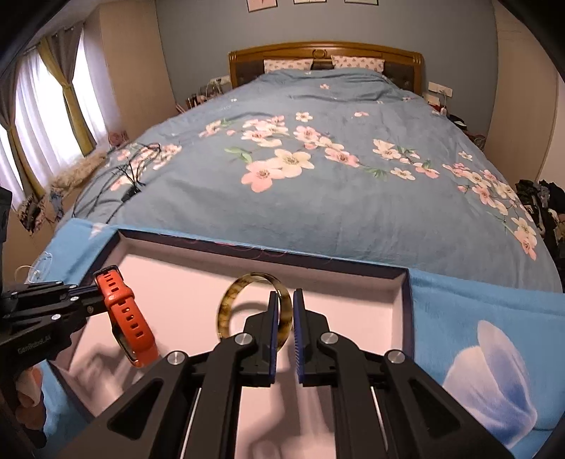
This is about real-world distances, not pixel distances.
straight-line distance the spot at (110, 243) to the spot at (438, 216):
19.7 in.
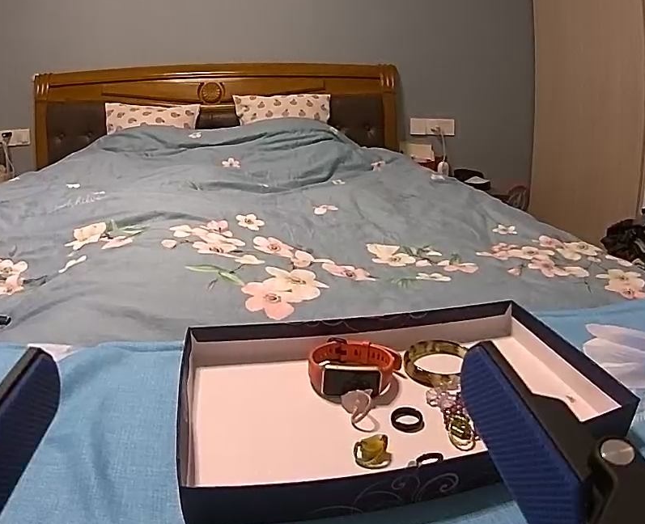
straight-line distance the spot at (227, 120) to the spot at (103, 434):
80.2 in.
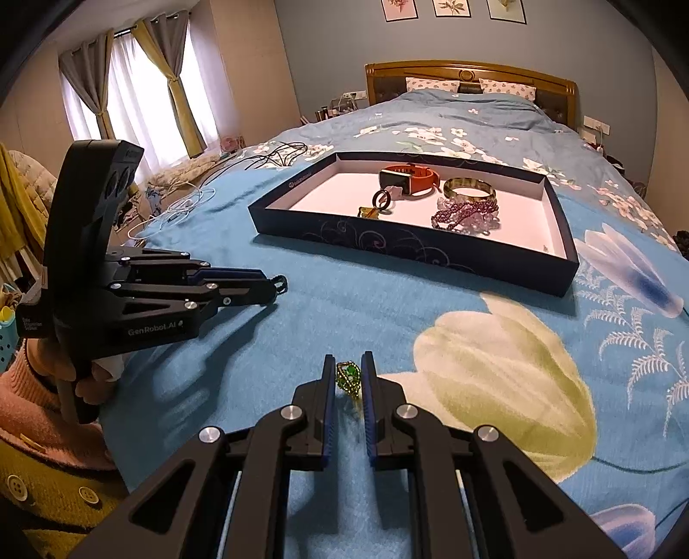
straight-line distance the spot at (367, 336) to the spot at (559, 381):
4.7 in.
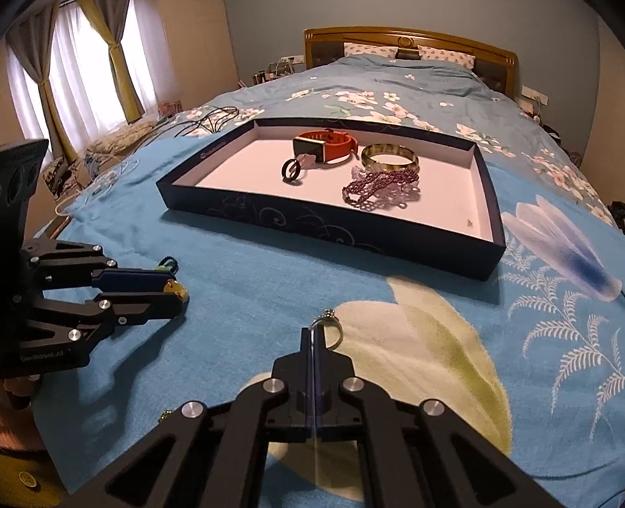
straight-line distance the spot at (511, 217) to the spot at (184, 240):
11.6 in.
